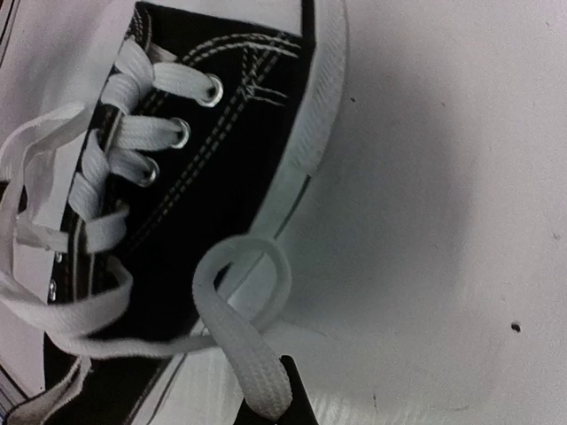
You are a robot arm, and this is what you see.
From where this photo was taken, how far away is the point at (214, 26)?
7.7 centimeters
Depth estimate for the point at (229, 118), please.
8.2 centimeters
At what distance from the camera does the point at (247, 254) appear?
10.2 centimeters
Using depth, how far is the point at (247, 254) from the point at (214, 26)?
7.4 centimeters
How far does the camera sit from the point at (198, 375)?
11.8 centimeters
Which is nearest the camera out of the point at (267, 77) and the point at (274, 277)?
the point at (267, 77)
